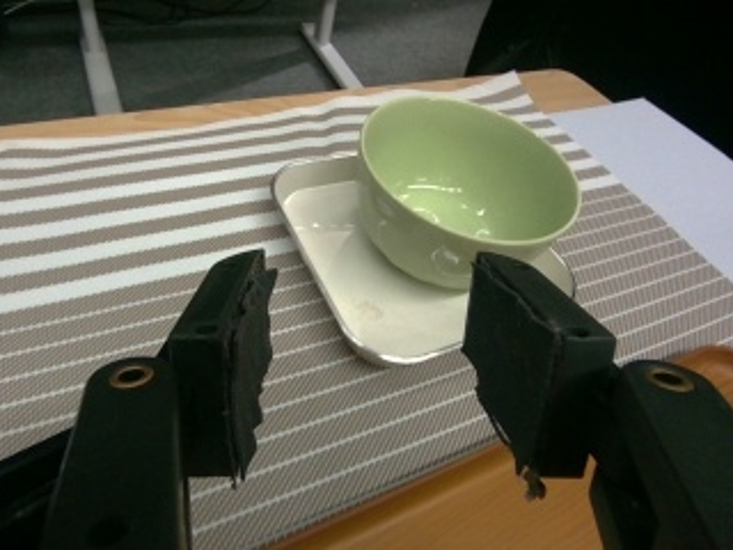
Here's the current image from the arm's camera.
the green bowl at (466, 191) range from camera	32.8 centimeters
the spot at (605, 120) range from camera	48.2 centimeters
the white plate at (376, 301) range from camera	27.6 centimeters
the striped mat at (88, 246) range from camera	25.9 centimeters
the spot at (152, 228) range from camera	27.7 centimeters
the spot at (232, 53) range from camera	158.8 centimeters
